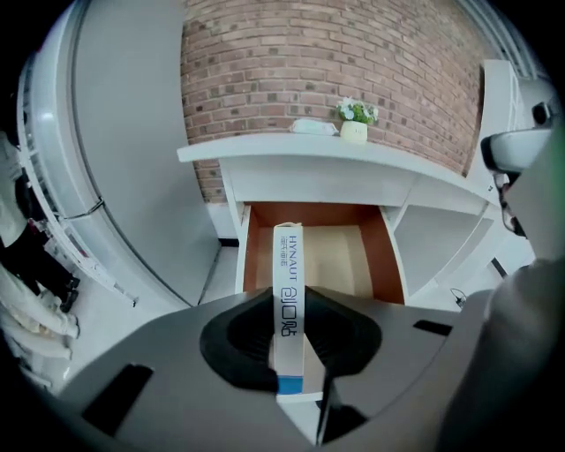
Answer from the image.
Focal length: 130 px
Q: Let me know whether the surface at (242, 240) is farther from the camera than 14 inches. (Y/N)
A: N
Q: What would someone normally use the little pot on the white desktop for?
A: Holding flowers or a plant
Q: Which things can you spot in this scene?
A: A white desk, a drawer, a brick-patterned wall, a potted flower plant, a long white box and gripper jaws
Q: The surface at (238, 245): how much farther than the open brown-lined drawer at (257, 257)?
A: 26.8 inches
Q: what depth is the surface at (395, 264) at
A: 7.8 inches
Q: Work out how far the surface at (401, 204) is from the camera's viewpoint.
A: 7.8 inches
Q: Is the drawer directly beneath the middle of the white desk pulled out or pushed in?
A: It is pulled out, so its inside can be seen.
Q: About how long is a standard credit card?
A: A standard credit card is about 8.6 centimetres long.
